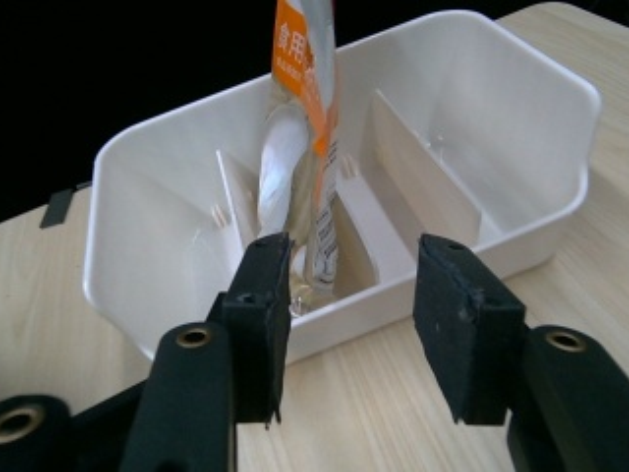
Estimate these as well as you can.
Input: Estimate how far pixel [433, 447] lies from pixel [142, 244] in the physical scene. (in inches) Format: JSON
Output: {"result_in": 7.2}
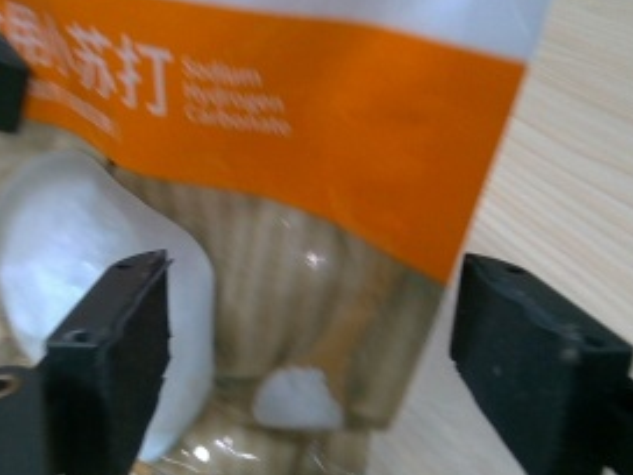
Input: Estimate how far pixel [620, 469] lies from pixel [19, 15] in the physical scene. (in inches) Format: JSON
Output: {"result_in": 6.0}
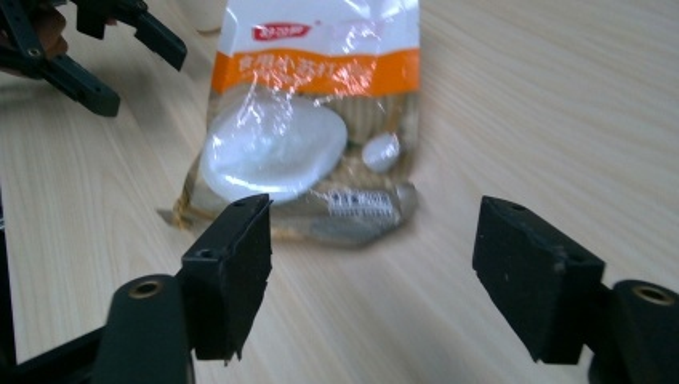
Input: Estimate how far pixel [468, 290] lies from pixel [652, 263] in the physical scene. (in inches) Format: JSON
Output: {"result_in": 3.5}
